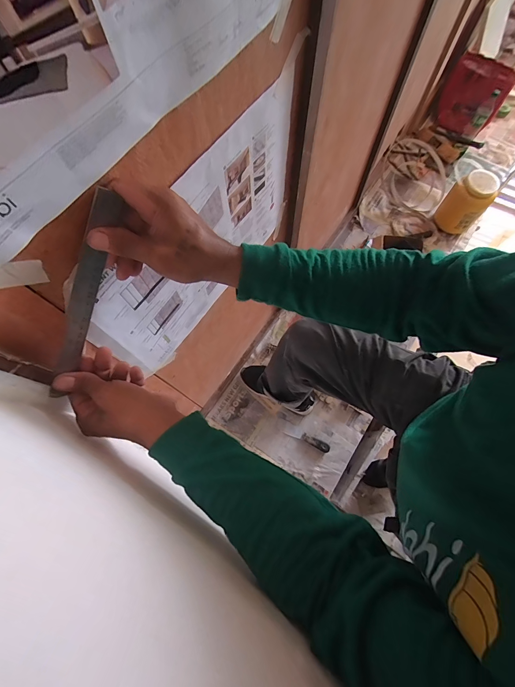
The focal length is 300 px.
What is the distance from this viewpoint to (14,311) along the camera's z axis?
0.935 feet

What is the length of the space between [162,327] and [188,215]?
27.0 centimetres

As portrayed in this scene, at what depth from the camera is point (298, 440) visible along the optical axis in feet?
3.49

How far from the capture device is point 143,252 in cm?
29.7

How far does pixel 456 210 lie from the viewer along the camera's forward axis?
1166 mm

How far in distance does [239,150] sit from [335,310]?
28.1 centimetres

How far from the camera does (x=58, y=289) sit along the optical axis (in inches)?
12.35

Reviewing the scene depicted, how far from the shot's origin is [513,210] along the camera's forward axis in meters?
1.95

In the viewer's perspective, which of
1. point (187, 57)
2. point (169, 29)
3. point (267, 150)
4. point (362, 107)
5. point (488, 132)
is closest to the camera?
point (169, 29)

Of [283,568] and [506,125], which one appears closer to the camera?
[283,568]

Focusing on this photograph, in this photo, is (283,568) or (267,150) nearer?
(283,568)

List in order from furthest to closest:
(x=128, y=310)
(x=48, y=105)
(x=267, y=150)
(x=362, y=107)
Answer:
(x=362, y=107) → (x=267, y=150) → (x=128, y=310) → (x=48, y=105)

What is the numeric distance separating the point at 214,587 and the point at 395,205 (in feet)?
5.01

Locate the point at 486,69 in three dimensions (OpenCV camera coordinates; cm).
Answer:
(89.1, -106.4, 117.8)

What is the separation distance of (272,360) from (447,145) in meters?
1.34

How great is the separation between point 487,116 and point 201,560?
5.948ft

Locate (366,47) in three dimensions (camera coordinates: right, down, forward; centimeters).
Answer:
(28.4, -77.1, 78.9)

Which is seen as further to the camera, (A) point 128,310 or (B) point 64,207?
(A) point 128,310

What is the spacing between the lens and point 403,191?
52.93 inches

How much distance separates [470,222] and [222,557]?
142.1cm

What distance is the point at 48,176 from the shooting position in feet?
0.80

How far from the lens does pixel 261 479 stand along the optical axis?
1.053 feet

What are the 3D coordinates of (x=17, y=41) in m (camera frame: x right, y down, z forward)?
(-0.147, -0.185, 0.185)
